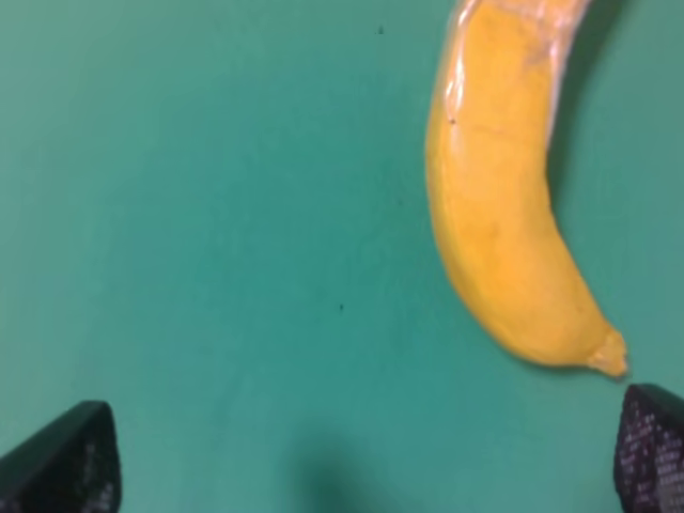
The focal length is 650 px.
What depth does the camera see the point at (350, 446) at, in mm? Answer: It's roughly 202 millimeters from the lens.
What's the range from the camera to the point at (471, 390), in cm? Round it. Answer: Approximately 20 centimeters.
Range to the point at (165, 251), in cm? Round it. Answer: About 20 centimeters from the camera.
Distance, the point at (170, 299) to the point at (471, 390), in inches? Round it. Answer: 4 inches
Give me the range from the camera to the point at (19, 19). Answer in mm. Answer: Estimated at 199 millimeters.
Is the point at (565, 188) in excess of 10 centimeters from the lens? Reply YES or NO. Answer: YES
